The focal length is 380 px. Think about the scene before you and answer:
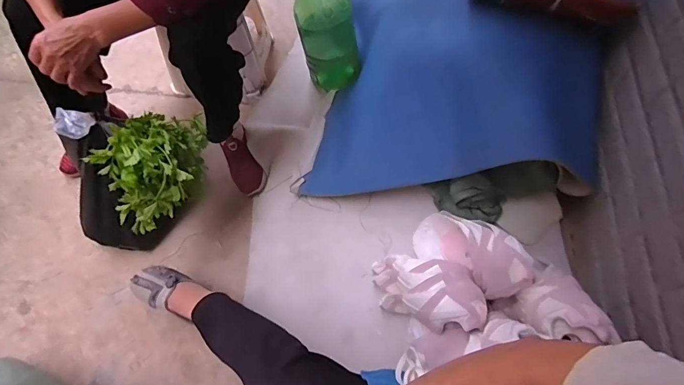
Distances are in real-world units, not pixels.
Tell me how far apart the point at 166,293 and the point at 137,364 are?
18.9 cm

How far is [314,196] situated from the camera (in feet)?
3.248

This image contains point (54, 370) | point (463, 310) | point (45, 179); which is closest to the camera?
point (463, 310)

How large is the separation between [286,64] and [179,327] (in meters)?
0.845

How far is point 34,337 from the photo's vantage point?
0.835 m

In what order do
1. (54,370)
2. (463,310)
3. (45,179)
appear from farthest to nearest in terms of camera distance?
1. (45,179)
2. (54,370)
3. (463,310)

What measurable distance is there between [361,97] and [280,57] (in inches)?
16.81

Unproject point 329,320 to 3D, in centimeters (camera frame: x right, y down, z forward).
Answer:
(-2.9, 28.3, 82.9)

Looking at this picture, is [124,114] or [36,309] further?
[124,114]

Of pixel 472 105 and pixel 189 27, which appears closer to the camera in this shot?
pixel 189 27

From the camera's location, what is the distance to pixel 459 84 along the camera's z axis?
87.0cm

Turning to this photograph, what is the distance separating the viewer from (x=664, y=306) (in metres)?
0.648

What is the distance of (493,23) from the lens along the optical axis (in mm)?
867

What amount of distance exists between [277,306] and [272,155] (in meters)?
0.411

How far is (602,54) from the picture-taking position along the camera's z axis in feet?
3.011

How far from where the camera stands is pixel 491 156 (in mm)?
862

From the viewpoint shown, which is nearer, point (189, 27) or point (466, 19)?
point (189, 27)

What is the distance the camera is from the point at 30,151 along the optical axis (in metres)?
1.087

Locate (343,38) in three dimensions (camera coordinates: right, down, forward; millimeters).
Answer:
(4, -448, 1105)

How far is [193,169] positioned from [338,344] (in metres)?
0.481

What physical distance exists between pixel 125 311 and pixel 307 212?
0.479m

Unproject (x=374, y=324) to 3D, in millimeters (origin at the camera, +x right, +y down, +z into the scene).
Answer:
(71, 293, 835)

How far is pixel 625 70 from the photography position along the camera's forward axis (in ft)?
2.870
